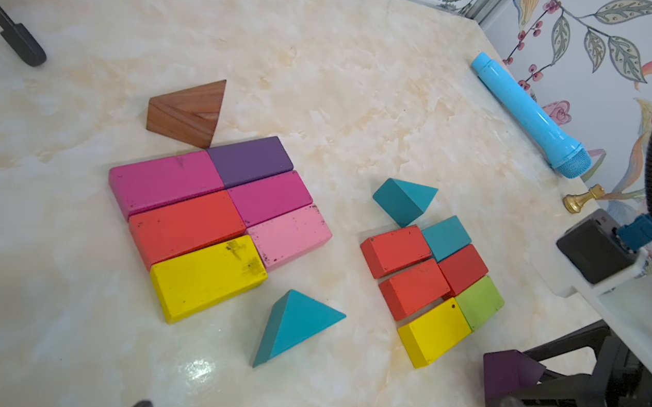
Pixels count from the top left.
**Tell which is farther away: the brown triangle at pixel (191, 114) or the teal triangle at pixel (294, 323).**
The brown triangle

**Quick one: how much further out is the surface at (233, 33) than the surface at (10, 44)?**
11.8 centimeters

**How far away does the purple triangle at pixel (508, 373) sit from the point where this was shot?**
24.5 centimeters

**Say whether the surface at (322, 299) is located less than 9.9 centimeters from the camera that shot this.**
No

